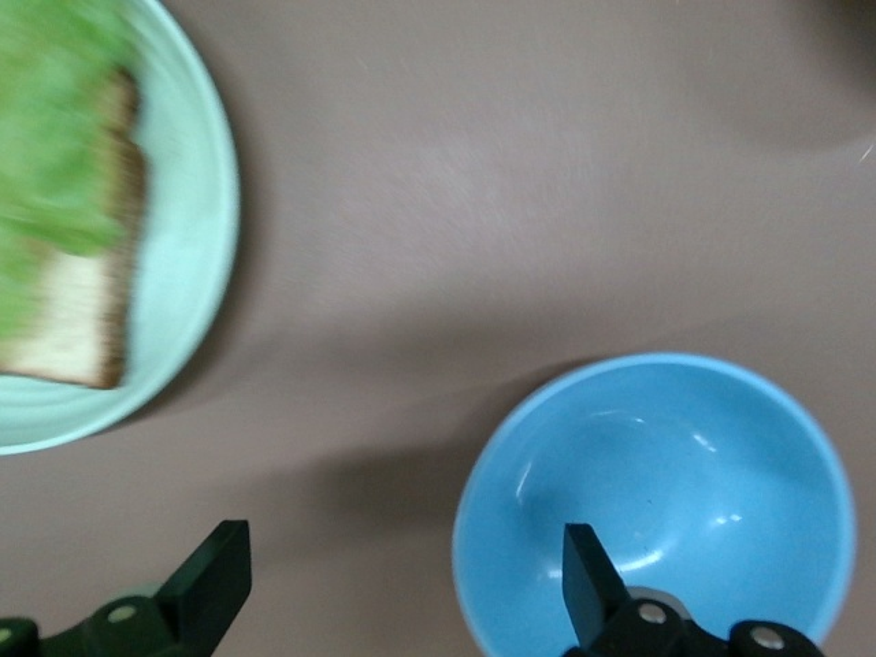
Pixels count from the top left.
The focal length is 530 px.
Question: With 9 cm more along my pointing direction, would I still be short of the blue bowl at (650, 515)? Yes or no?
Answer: no

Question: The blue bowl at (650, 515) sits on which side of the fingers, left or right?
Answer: right

